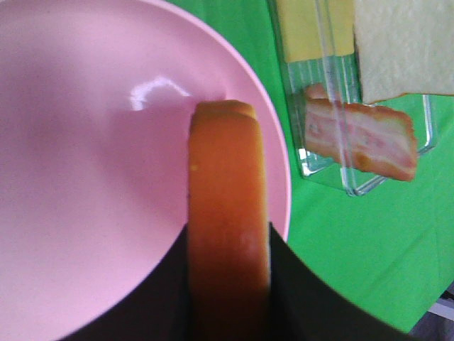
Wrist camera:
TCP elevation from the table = 90 millimeters
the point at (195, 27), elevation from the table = 32 millimeters
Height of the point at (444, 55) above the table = 73 millimeters
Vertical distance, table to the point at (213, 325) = 125 millimeters
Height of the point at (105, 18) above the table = 19 millimeters
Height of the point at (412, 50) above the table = 50 millimeters
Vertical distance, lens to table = 185 millimeters
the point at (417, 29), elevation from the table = 56 millimeters
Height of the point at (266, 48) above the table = 0 millimeters
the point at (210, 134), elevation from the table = 118 millimeters
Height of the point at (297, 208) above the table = 0 millimeters
